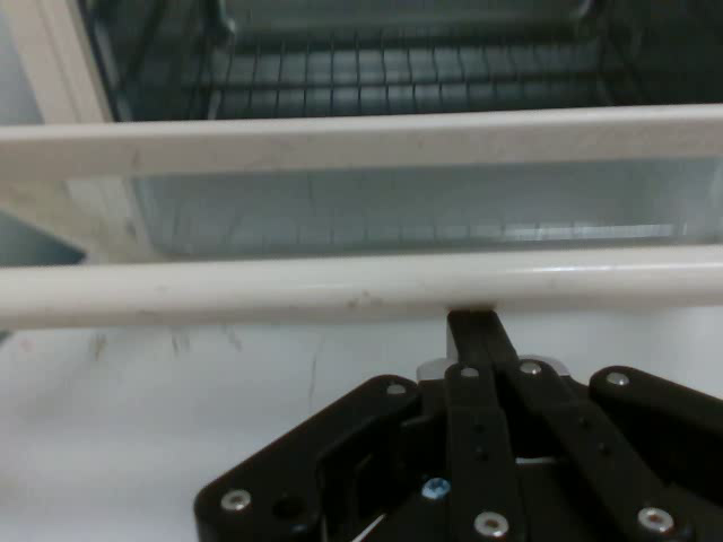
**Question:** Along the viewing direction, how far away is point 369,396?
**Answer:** 13.7 cm.

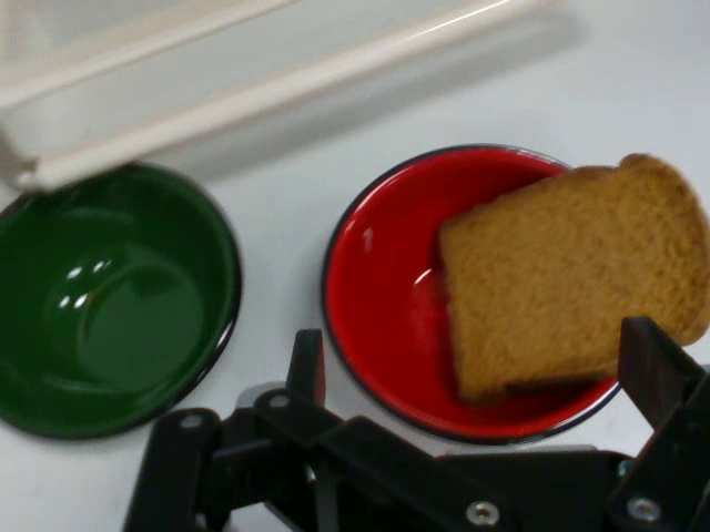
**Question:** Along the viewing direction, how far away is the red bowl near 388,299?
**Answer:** 37.8 cm.

